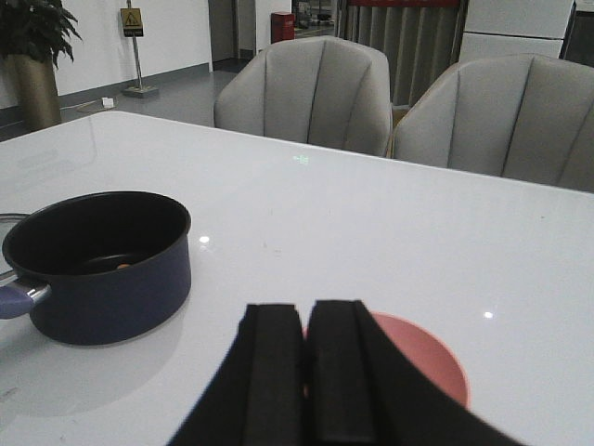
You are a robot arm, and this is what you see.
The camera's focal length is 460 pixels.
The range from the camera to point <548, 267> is 0.566 meters.
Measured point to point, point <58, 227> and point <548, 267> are 0.574 meters apart.
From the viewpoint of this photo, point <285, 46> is 1.239 meters away.
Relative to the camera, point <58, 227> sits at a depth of 0.496 meters.
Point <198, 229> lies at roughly 0.633 meters from the camera.
